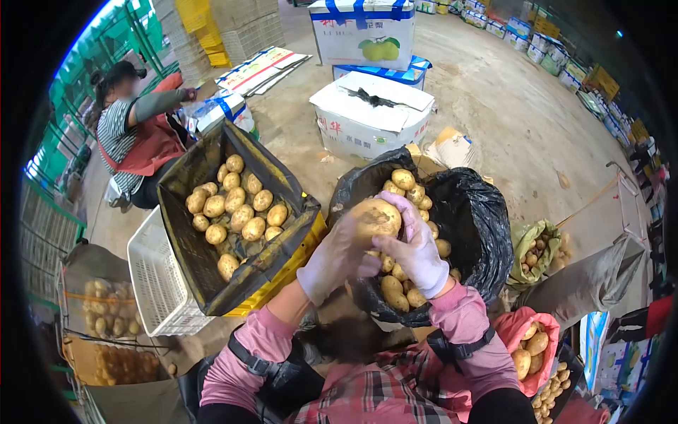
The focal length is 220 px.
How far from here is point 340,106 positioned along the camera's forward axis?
772 mm

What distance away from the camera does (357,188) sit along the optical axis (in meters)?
0.654

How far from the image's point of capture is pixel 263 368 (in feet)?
0.879

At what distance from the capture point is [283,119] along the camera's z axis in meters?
1.237

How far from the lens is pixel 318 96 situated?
81.2 cm

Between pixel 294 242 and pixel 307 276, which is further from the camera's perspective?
pixel 294 242

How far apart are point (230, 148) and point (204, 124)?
26.2cm

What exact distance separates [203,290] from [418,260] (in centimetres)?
54.0

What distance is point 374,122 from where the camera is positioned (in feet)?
2.329

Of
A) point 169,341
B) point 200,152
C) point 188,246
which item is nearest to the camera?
point 188,246

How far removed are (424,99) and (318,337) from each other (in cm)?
107.5

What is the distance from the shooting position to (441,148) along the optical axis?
61.1 centimetres

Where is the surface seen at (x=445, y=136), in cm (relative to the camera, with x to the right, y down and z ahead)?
(31.5, -30.1, 61.2)

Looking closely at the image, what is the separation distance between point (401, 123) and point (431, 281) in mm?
608

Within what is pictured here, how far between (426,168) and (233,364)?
29.07 inches

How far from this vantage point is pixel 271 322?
0.284 metres

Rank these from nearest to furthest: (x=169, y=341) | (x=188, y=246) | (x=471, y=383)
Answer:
(x=471, y=383) → (x=188, y=246) → (x=169, y=341)

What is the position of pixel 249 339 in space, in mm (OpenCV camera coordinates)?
(-149, 167, 271)

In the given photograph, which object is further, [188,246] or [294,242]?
[188,246]

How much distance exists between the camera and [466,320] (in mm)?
272

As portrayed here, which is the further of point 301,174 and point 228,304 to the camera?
point 301,174

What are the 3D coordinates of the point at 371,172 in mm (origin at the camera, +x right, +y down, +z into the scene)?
(71, -174, 653)

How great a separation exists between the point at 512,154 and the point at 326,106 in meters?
1.236
